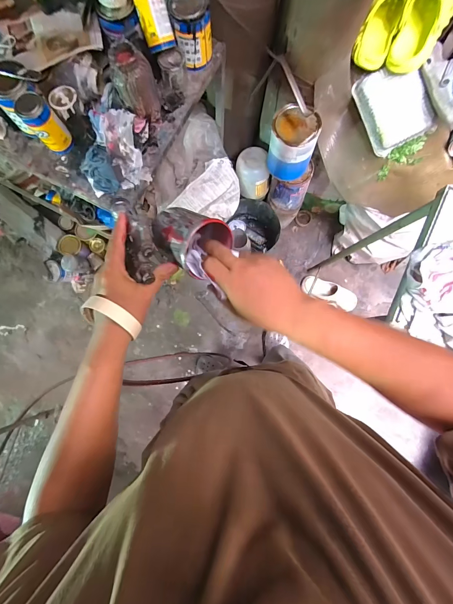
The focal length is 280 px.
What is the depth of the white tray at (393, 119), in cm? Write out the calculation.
Edge pixels: (378, 70), (406, 142)
True span parallel to the image plane ≈ 24.4 cm
Span in the image = √((406 - 378)² + (142 - 70)²) = 77 px
Depth = focal length · true span / span in the image = 280 · 24.4 / 77 = 88.7 cm
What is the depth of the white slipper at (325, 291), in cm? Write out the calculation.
Edge pixels: (302, 280), (357, 304)
True span parallel to the image plane ≈ 30.6 cm
Span in the image = √((357 - 302)² + (304 - 280)²) = 60 px
Depth = focal length · true span / span in the image = 280 · 30.6 / 60 = 142.8 cm
